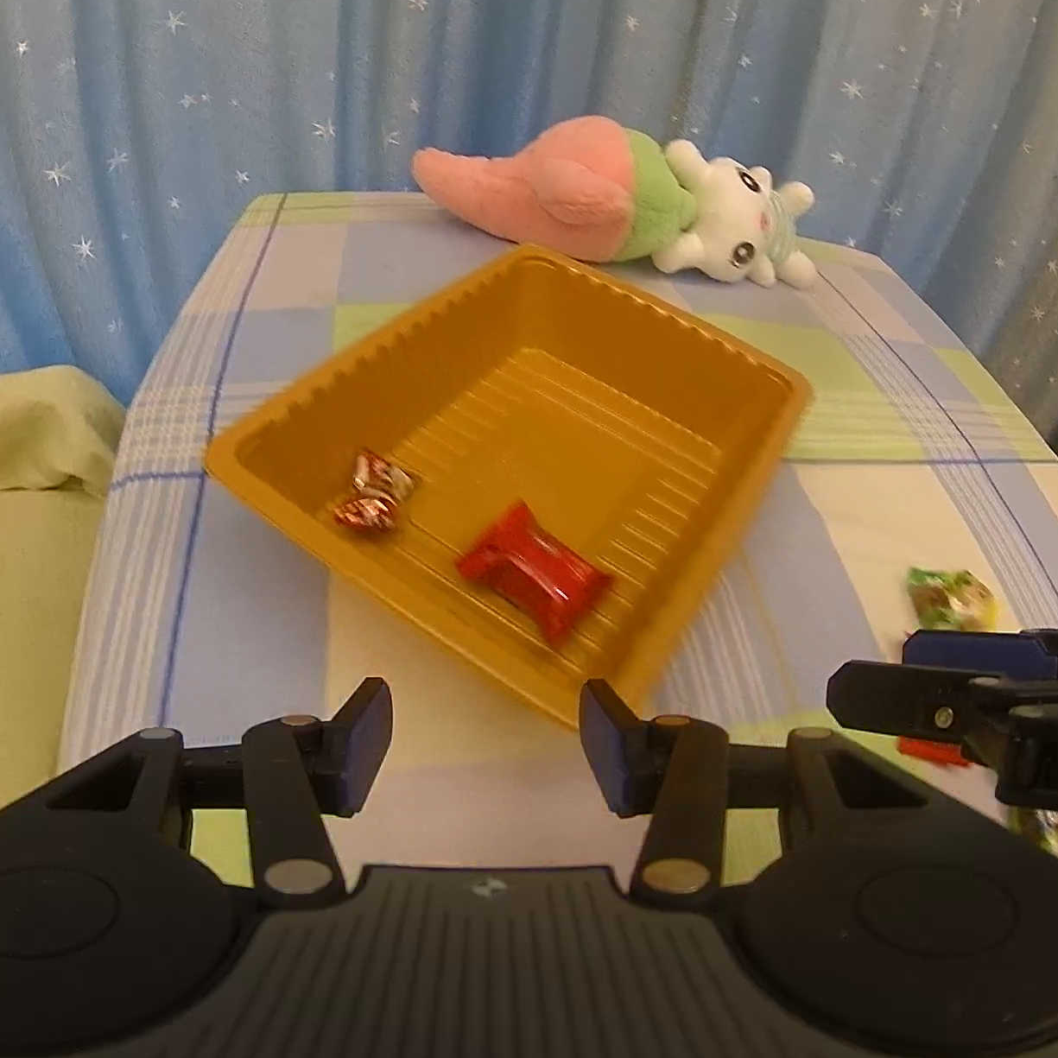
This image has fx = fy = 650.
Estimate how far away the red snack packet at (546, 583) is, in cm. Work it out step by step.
Physical size ≈ 6.0 cm
Edge pixels: (485, 532), (584, 615)
Size in the image = √((584 - 485)² + (615 - 532)²) = 129 px
Depth = focal length × physical size / size in the image = 650 × 6.0 / 129 = 30.2 cm
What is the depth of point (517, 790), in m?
0.251
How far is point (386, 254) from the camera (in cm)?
52.3
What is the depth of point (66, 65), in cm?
44.8
